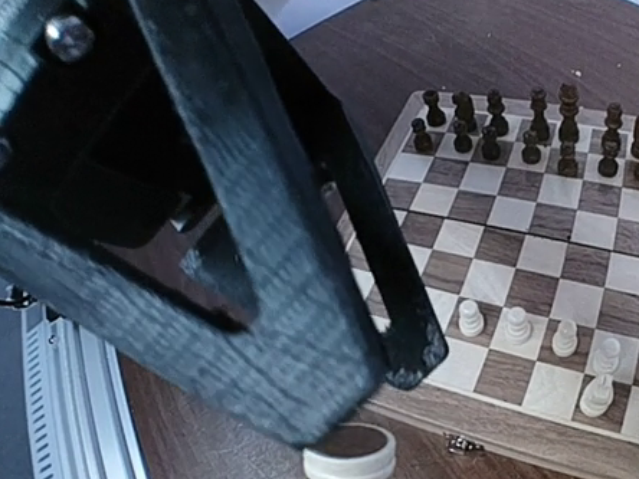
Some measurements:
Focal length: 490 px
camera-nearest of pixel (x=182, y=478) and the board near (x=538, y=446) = board near (x=538, y=446)
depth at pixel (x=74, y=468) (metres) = 0.358
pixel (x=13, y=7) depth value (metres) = 0.058
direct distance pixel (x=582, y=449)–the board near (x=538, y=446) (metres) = 0.025
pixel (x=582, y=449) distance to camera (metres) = 0.224
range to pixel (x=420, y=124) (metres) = 0.382
